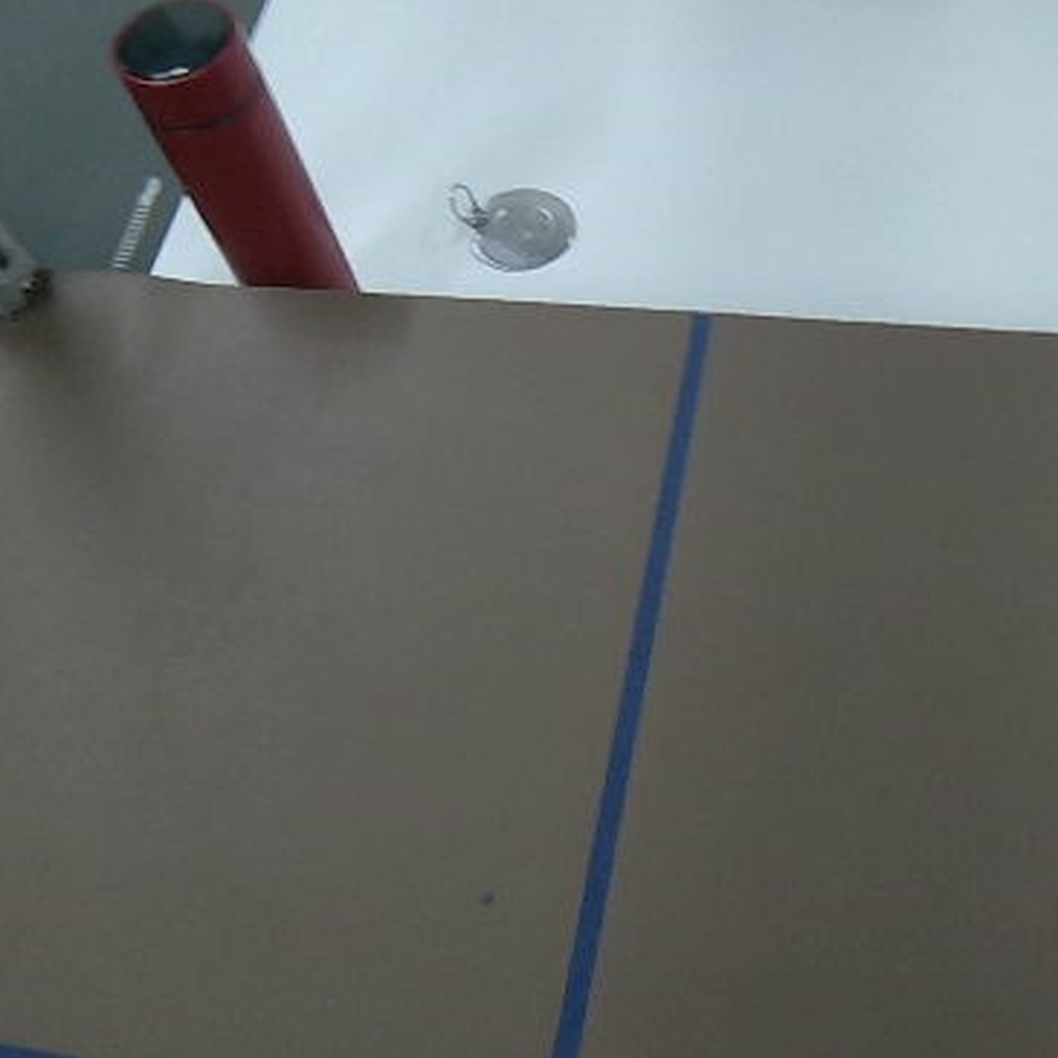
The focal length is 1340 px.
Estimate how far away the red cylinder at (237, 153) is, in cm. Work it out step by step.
Physical size ≈ 5.9 cm
Edge pixels: (179, 179), (288, 131)
Size in the image = √((288 − 179)² + (179 − 131)²) = 119 px
Depth = focal length × physical size ÷ size in the image = 1340 × 5.9 ÷ 119 = 66.4 cm
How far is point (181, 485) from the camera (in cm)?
66.7
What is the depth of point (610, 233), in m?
0.852
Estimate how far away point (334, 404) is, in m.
0.681
